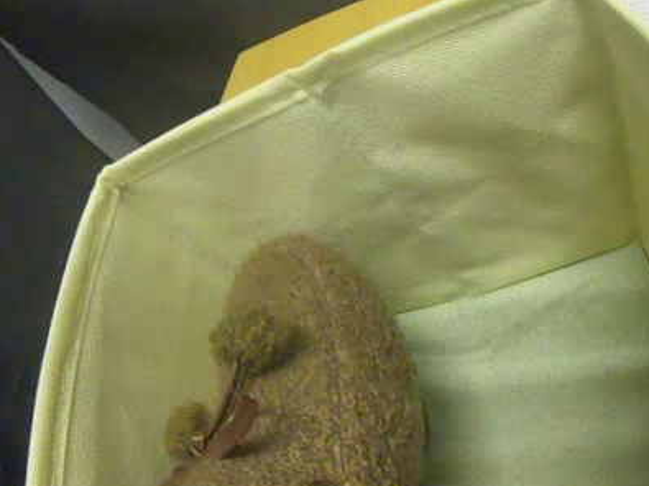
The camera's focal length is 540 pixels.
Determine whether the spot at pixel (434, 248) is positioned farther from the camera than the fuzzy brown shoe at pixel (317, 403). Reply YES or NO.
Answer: YES
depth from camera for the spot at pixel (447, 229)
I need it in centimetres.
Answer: Looks like 22.0 cm.
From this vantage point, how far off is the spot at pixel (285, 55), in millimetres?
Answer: The depth is 573 mm.
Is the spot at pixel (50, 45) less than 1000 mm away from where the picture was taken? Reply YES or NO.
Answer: YES
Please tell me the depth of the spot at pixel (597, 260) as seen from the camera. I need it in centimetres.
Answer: Depth: 23.0 cm.
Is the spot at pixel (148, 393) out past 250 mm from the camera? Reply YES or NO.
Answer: NO
